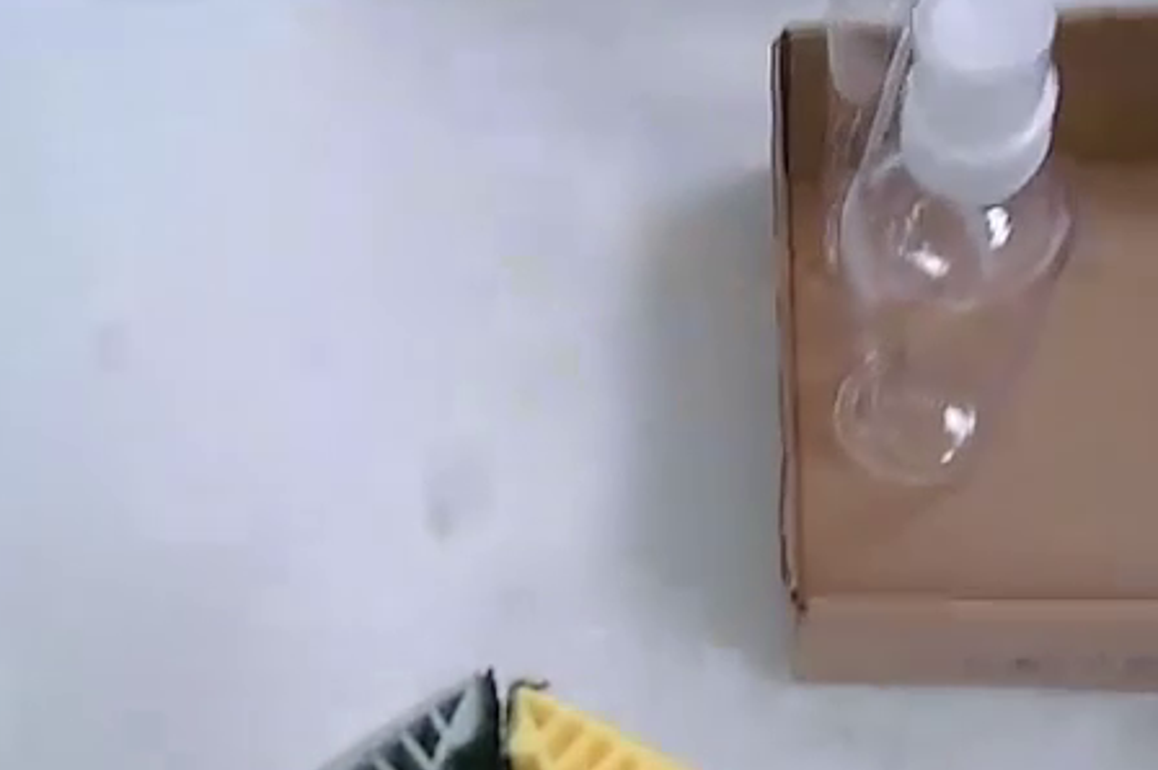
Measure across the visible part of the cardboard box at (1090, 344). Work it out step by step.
Actual span ≈ 14.7 cm
Edge pixels: (1090, 16), (1090, 686)
Span in pixels = 686 − 16 = 670 px
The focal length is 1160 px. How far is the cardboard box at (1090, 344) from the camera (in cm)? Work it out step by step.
Depth = focal length × actual span / span in pixels = 1160 × 14.7 / 670 = 25.5 cm
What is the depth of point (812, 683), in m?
0.257
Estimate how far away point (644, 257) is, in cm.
30.5
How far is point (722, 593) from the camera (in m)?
0.267
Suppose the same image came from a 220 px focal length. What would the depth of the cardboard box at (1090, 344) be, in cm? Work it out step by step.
Depth = focal length × actual span / span in pixels = 220 × 14.7 / 670 = 4.8 cm
